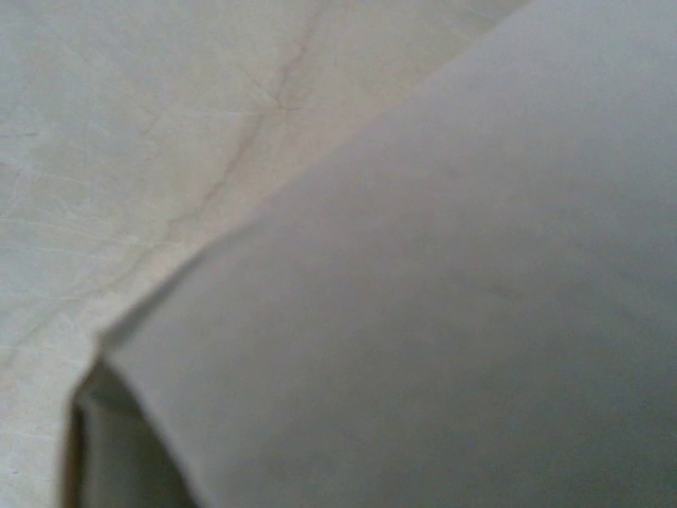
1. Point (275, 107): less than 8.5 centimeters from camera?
No.
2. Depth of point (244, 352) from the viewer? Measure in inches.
6.5 inches.
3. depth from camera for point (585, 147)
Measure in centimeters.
18.4 centimeters.
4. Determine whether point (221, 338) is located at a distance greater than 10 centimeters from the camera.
Yes.
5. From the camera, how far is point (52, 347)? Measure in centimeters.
18.2 centimeters.
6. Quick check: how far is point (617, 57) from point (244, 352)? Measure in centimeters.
20.7 centimeters.
